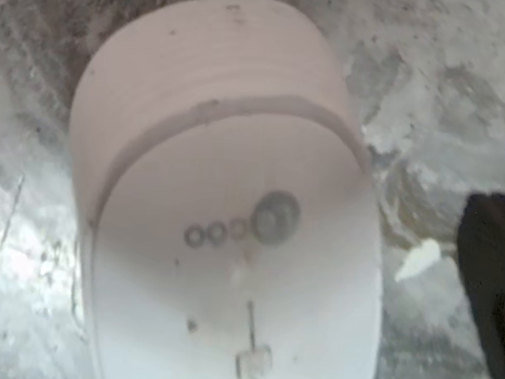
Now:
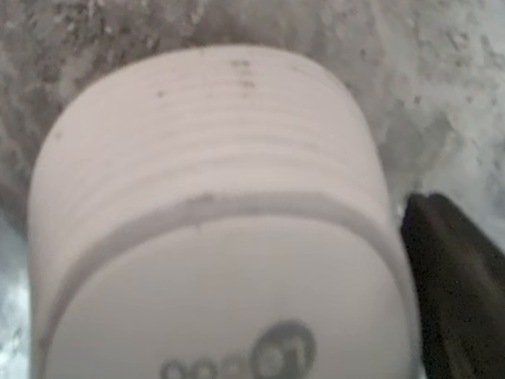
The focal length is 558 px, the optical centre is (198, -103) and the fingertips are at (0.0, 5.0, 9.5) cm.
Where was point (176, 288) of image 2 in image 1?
[193, 171]
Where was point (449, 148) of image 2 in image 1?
[401, 76]
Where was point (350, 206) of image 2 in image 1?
[320, 106]
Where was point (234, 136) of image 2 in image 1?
[231, 58]
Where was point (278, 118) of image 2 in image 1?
[264, 44]
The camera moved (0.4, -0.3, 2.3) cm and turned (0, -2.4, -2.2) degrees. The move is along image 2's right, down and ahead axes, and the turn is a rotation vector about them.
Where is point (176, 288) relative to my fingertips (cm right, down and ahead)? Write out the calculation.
Same point in image 1: (193, 171)
Lens distortion: small
With the camera's turn undone = (193, 171) rotated by (0, 2.4, 2.2) degrees = (206, 171)
Disparity in y = 171 - 288 = -117 px
Pixels from centre = 171 - (-103) = 274 px
Depth = (focal length × move down - pixels from centre × move ahead) / disparity = (558 × (-0.3) - 274 × 2.3) / (-117) = (-167.4 - 630.2) / (-117) = -797.6 / (-117) = 6.8 cm
Right of the camera ≈ -0.3 cm
Down from the camera ≈ 4.5 cm
Offset = (right, down, depth) - fingertips = (-0.3, 4.5, 6.8) - (0.0, 5.0, 9.5) = (-0.3, -0.5, -2.7) cm
Would closing now pinch that exact spot? maybe
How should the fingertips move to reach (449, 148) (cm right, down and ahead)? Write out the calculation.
Same point in image 1: (401, 76)
Lens distortion: small
With the camera's turn undone = (401, 76) rotated by (0, 2.4, 2.2) degrees = (421, 87)
Disparity in y = 87 - 148 = -61 px
Pixels from centre = 87 - (-103) = 190 px
Depth = (focal length × move down - pixels from centre × move ahead) / disparity = (558 × (-0.3) - 190 × 2.3) / (-61) = (-167.4 - 437) / (-61) = -604.4 / (-61) = 9.9 cm
Right of the camera ≈ 4.5 cm
Down from the camera ≈ 4.2 cm
Offset = (right, down, depth) - fingertips = (4.5, 4.2, 9.9) - (0.0, 5.0, 9.5) = (4.5, -0.8, 0.4) cm
Would closing now pinch that exact spot? maybe
